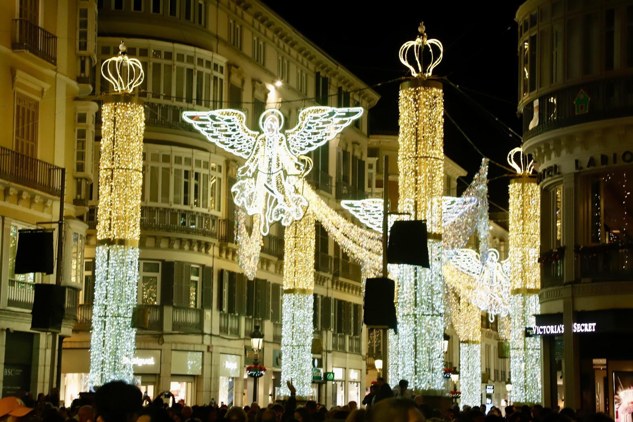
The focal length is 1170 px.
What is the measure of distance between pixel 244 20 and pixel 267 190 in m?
16.7

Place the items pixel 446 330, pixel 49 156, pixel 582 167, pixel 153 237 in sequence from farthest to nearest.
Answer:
pixel 446 330
pixel 153 237
pixel 49 156
pixel 582 167

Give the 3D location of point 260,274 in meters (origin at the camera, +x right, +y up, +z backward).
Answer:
(-2.29, -2.64, -48.41)

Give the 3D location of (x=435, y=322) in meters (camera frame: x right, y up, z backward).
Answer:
(2.43, -2.27, -24.03)

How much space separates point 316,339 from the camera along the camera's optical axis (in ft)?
157

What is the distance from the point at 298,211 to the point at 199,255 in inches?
456

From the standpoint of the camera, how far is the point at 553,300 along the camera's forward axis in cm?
2844

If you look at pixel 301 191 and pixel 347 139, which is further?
pixel 347 139

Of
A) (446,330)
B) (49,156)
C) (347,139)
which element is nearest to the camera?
(49,156)

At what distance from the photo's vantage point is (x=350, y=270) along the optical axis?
59.4m

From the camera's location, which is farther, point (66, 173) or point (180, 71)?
point (180, 71)

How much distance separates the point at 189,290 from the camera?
43281mm

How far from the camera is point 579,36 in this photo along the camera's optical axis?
90.8ft

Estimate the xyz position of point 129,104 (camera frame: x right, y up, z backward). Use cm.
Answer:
(-426, 242, -2673)

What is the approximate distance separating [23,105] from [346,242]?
39.1 ft

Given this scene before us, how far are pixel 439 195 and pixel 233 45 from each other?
2327 cm

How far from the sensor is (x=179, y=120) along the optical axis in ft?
142

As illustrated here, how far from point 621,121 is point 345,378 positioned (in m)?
34.0

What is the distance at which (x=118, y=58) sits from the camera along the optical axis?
87.9 feet

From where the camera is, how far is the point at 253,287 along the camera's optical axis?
47719mm

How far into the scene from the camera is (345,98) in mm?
59594

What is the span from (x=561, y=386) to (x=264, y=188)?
9.59m

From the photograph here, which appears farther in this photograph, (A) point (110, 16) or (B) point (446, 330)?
(B) point (446, 330)
